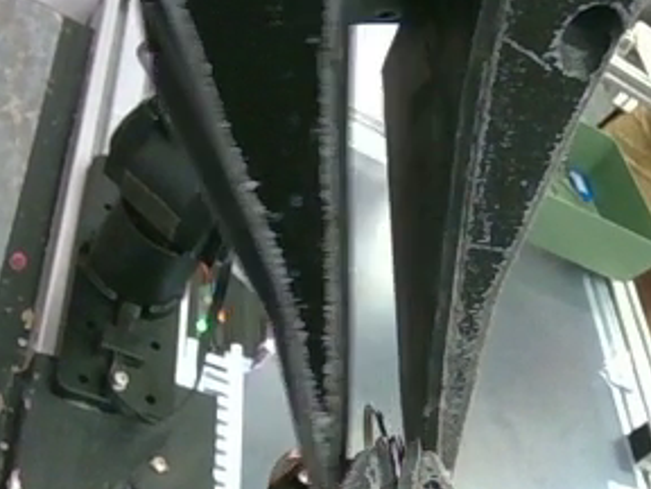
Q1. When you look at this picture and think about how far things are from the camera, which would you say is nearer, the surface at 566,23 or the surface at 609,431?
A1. The surface at 566,23

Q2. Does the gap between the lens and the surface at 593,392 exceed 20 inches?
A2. Yes

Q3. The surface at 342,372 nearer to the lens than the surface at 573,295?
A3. Yes

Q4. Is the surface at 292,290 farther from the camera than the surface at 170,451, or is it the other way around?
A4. The surface at 170,451

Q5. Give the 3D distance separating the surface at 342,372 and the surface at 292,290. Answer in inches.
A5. About 0.7 inches

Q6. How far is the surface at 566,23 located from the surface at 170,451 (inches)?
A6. About 19.2 inches

